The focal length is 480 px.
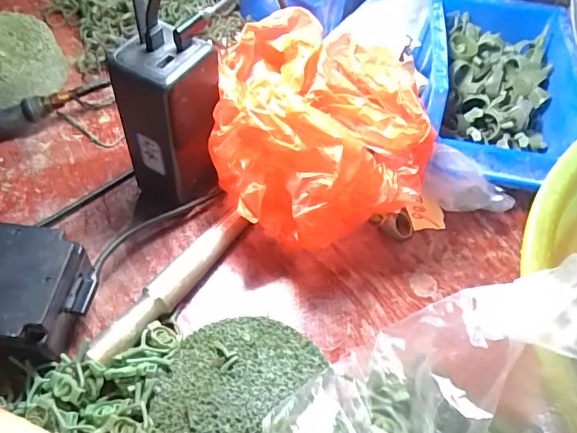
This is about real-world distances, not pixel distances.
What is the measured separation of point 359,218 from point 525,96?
20.7 cm

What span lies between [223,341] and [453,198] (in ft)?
0.680

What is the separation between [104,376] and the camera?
0.283 meters

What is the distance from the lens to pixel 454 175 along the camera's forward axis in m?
0.389

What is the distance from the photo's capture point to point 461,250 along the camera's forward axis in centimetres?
38.9

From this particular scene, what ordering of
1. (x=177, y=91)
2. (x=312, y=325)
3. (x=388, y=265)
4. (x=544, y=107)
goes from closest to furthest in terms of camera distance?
(x=177, y=91) → (x=312, y=325) → (x=388, y=265) → (x=544, y=107)

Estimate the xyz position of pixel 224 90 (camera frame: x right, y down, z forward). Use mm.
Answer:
(-42, -83, 318)

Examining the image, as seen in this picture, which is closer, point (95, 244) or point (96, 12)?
point (95, 244)

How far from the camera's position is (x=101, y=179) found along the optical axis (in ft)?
1.285

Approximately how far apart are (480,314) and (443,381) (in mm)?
39

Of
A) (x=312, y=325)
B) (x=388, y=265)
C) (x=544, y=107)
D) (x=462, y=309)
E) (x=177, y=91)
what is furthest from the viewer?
(x=544, y=107)

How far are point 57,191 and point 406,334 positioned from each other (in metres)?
0.289

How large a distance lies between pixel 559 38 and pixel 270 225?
0.314m

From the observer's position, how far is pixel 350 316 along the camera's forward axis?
344mm

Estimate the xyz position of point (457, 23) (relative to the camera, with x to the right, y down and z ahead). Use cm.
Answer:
(15.7, -18.0, 46.2)

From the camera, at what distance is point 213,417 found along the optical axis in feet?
0.894

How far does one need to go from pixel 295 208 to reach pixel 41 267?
16.2 cm

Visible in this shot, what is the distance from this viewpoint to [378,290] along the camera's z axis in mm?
360

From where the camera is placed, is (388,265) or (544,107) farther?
(544,107)

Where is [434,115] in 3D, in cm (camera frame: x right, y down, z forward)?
(11.0, -7.6, 37.3)

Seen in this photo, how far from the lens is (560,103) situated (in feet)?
1.393

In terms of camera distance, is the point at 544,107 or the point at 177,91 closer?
the point at 177,91

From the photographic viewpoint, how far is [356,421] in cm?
25.6
